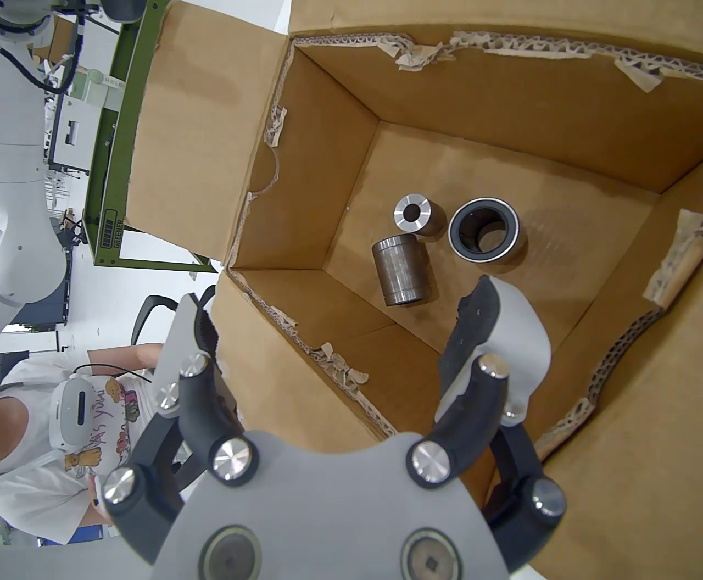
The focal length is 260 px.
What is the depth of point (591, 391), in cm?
11.2
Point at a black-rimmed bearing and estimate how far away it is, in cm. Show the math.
Position in the image: (481, 216)
Opposite edges: (481, 198), (487, 262)
Apparent size = √((487 - 481)² + (262 - 198)²) = 64 px
Actual size ≈ 5.1 cm
Depth = focal length · actual size / apparent size = 260 · 5.1 / 64 = 20.7 cm
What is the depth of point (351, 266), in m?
0.367
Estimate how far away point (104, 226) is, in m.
0.620
